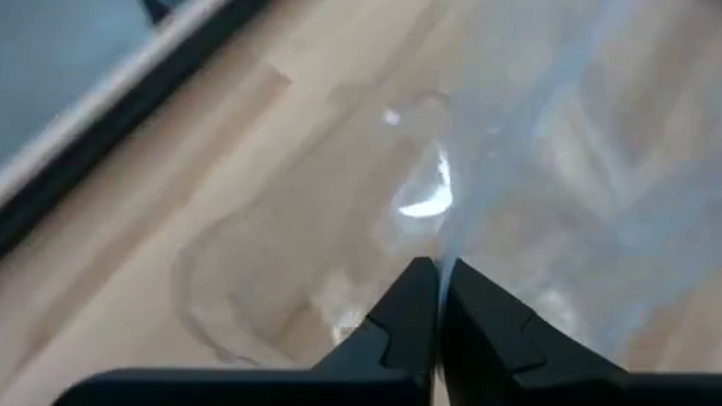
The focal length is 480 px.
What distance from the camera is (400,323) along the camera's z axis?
0.071 m

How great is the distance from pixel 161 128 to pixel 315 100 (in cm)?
10.8

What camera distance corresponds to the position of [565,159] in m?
0.375

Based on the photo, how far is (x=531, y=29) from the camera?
400 mm

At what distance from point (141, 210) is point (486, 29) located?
0.979ft

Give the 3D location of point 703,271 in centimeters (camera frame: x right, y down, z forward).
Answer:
(27.8, 5.6, 37.0)

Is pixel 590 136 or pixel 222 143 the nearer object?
pixel 222 143

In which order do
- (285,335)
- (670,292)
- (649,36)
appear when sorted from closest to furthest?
(285,335) → (670,292) → (649,36)

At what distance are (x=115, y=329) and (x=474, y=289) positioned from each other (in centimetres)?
28.8

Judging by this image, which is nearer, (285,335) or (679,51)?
(285,335)

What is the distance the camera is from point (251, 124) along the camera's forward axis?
0.347 m

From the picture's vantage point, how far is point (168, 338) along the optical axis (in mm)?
310

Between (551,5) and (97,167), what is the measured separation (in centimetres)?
38.2

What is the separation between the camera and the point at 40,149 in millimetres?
311

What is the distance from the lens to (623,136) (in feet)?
1.276

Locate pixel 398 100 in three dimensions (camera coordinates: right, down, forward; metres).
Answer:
(0.030, -0.079, 0.367)

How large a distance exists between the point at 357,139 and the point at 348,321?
0.130 metres

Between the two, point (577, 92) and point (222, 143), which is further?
point (577, 92)

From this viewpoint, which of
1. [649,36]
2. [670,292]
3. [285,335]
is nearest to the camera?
[285,335]

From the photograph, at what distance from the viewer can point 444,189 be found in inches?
14.00

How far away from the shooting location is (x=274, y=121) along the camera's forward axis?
0.350 meters

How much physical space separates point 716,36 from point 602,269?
0.269m

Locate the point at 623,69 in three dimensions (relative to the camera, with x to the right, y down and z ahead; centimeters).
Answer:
(23.1, -11.8, 40.5)
